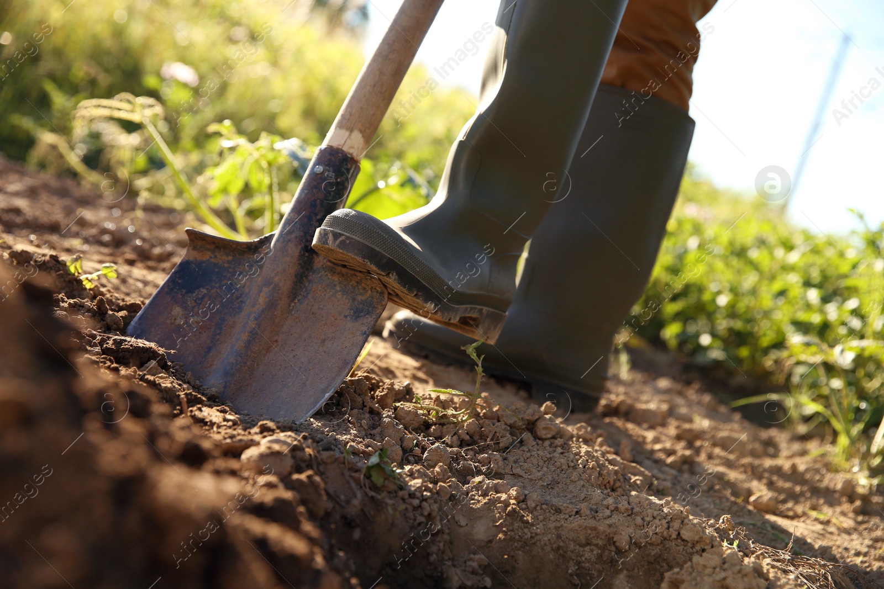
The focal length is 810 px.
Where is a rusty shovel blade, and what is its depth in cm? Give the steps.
Pixel: (269, 306)
Edge pixels: (203, 382), (356, 163)
Size in the image = √((356 - 203)² + (382 - 163)²) = 267 px
True size ≈ 27.8 cm
Depth = focal length · true size / size in the image = 810 · 27.8 / 267 = 84.3 cm
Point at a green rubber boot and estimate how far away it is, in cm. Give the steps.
Pixel: (583, 255)
Edge pixels: (512, 377), (671, 104)
Size in the image = √((671 - 512)² + (377 - 104)²) = 316 px
True size ≈ 40.4 cm
Depth = focal length · true size / size in the image = 810 · 40.4 / 316 = 103.6 cm
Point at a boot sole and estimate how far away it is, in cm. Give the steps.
Pixel: (492, 368)
Edge pixels: (384, 335), (596, 406)
Size in the image = √((596 - 384)² + (406 - 335)²) = 224 px
True size ≈ 29.7 cm
Depth = focal length · true size / size in the image = 810 · 29.7 / 224 = 107.4 cm
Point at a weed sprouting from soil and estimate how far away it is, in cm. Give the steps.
Pixel: (467, 396)
Edge pixels: (432, 420), (484, 356)
Size in the image = √((484 - 432)² + (420 - 356)²) = 82 px
True size ≈ 8.3 cm
Depth = focal length · true size / size in the image = 810 · 8.3 / 82 = 82.0 cm
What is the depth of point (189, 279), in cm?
87.0
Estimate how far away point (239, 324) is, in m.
0.835
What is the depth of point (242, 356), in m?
0.814
